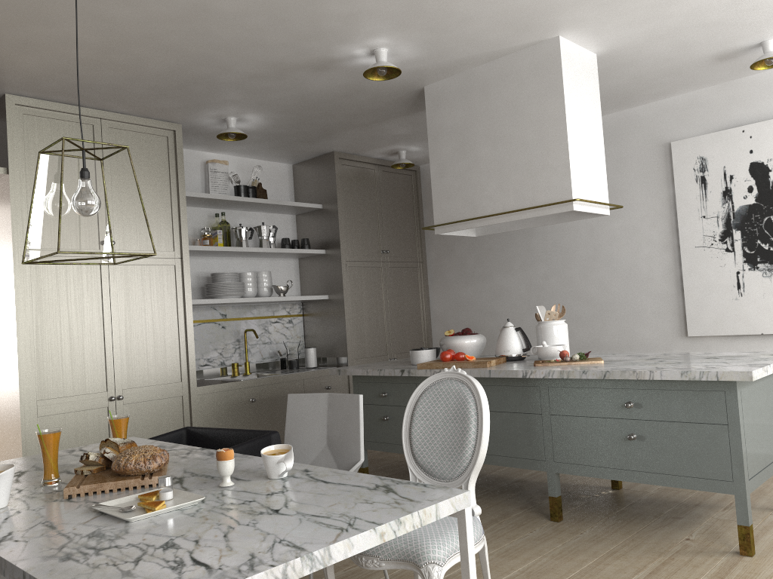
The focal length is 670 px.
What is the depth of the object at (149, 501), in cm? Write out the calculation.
Endpoints: (141, 507), (164, 500)
Physical span: about 6.1 cm
Span in the image = sqrt((164 - 141)^2 + (507 - 500)^2) = 24 px
Distance from the camera = focal length * physical span / span in the image = 670 * 6.1 / 24 = 170.3 cm
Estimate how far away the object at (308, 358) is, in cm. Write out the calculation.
Endpoints: (279, 356), (316, 356)
Physical span: about 30.0 cm
Span in the image = 316 - 279 = 37 px
Distance from the camera = focal length * physical span / span in the image = 670 * 30.0 / 37 = 543.2 cm
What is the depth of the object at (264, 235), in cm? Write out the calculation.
Endpoints: (264, 222), (264, 247)
Physical span: about 19.5 cm
Span in the image = 247 - 222 = 25 px
Distance from the camera = focal length * physical span / span in the image = 670 * 19.5 / 25 = 522.6 cm
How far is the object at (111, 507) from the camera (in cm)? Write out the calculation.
Endpoints: (91, 506), (135, 508)
Physical span: about 10.9 cm
Span in the image = sqrt((135 - 91)^2 + (508 - 506)^2) = 44 px
Distance from the camera = focal length * physical span / span in the image = 670 * 10.9 / 44 = 166.0 cm
